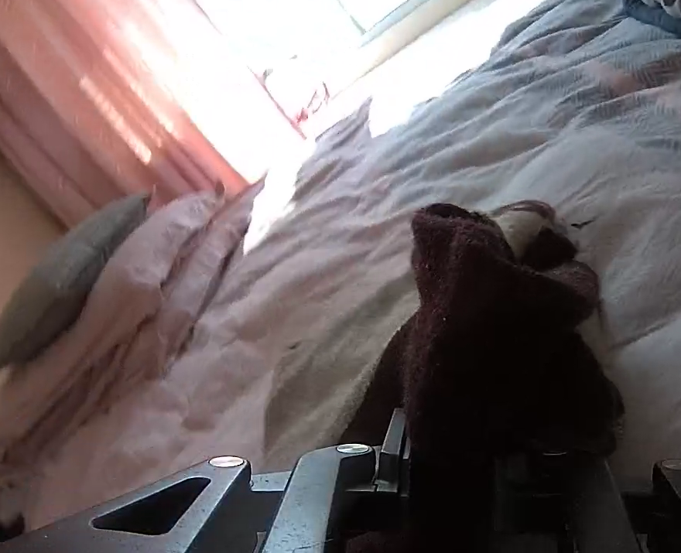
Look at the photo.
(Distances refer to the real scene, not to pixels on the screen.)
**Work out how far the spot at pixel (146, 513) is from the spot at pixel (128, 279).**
Around 891 millimetres.

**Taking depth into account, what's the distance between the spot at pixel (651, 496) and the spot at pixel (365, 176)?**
Around 807 millimetres.

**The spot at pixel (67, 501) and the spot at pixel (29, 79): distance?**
Around 1635 millimetres.

